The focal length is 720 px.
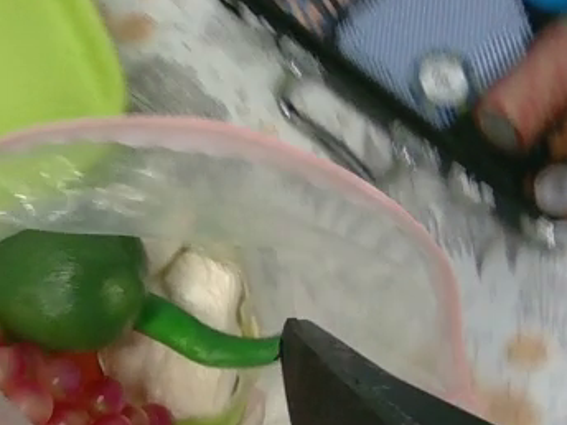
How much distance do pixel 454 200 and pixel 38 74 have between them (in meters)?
0.317

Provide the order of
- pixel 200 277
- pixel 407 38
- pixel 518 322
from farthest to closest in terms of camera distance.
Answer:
pixel 407 38, pixel 518 322, pixel 200 277

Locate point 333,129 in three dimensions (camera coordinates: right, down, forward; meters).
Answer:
(0.031, -0.056, 0.504)

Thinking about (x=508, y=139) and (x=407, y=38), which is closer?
(x=508, y=139)

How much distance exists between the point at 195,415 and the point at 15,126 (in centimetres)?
30.7

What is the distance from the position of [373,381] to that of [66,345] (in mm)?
208

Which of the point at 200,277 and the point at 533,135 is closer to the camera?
the point at 200,277

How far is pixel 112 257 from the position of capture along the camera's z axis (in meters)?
0.287

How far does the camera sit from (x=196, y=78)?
0.527 m

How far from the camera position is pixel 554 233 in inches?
17.06

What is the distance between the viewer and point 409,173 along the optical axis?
48.9 cm

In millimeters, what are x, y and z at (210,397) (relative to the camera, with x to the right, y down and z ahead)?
(-34, 84, 321)

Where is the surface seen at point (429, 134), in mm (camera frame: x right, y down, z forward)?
(84, -46, 456)

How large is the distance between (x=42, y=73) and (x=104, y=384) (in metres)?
0.320

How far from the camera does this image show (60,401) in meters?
0.289

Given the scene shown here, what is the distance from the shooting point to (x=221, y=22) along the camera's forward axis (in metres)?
0.541

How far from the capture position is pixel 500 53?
483 millimetres

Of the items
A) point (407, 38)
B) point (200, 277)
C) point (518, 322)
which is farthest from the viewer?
point (407, 38)

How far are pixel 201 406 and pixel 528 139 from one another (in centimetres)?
25.7

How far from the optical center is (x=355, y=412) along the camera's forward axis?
102 mm

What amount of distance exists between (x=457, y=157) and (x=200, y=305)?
0.641ft

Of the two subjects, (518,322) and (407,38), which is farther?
(407,38)

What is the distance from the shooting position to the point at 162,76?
0.530 m
